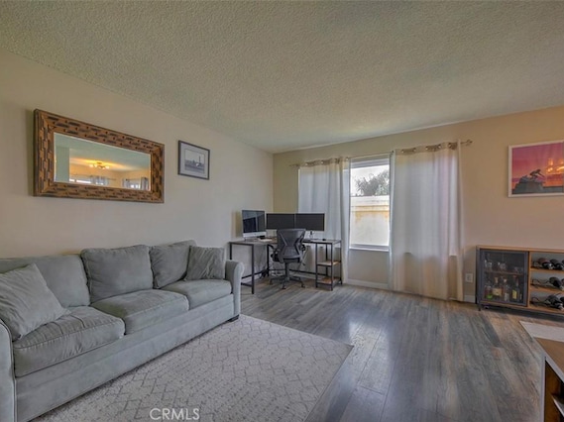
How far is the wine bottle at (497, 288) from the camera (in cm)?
320.7
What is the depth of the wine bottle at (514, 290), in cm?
310.9
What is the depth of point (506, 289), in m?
3.160
